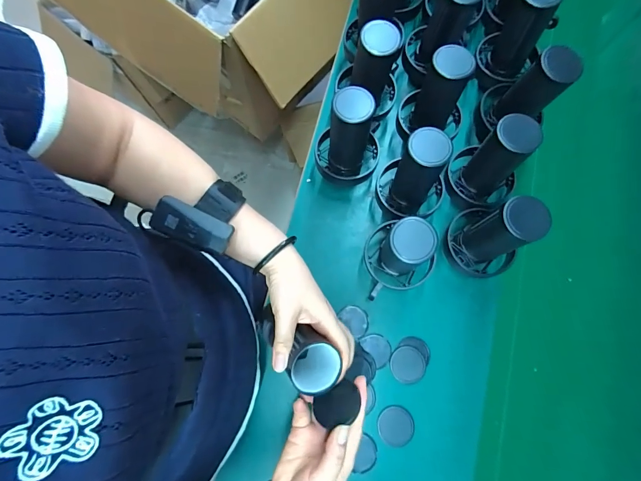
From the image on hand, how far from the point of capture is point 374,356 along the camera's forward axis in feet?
1.637

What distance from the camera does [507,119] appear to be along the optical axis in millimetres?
410

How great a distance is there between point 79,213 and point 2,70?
3.69 inches

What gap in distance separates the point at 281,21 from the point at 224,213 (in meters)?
0.524

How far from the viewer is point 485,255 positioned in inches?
18.76

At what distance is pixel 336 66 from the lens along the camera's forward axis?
0.621m

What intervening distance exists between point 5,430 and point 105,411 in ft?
0.123

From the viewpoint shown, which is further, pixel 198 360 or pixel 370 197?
pixel 370 197

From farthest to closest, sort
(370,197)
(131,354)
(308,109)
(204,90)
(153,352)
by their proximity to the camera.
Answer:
1. (308,109)
2. (204,90)
3. (370,197)
4. (153,352)
5. (131,354)

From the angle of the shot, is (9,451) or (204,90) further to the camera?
(204,90)

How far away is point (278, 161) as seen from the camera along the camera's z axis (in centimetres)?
137.9

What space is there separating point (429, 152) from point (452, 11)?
0.745 feet

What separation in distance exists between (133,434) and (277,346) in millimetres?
159

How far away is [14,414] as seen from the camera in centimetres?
14.6

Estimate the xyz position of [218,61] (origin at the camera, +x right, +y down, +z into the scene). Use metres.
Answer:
(-0.194, -0.339, 0.636)

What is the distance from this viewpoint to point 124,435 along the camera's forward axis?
17.7 centimetres

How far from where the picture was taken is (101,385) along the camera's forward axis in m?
0.170

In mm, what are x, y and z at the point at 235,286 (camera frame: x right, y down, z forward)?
(-113, 61, 449)

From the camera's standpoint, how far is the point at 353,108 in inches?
16.22

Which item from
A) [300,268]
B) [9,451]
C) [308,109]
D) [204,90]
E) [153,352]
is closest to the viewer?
[9,451]

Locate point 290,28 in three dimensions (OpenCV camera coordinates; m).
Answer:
(-0.060, -0.432, 0.685)

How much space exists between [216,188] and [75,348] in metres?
0.202
